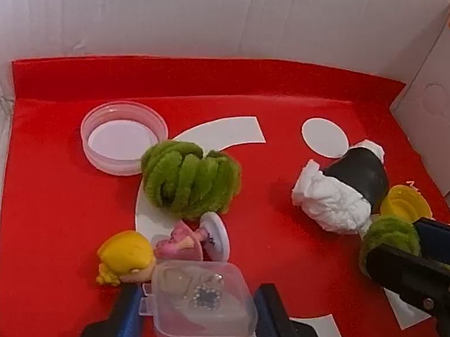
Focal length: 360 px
1. how wide would u say the larger green yarn ball @ (186, 181) is
Round it.
About 4 centimeters across.
2. Say how far the green fuzzy ball @ (393, 231) is from the little yellow-haired doll @ (128, 260). Round it.
Roughly 11 centimeters.
3. Let me know the depth of the green fuzzy ball @ (393, 231). Round it.
That's 14 centimeters.
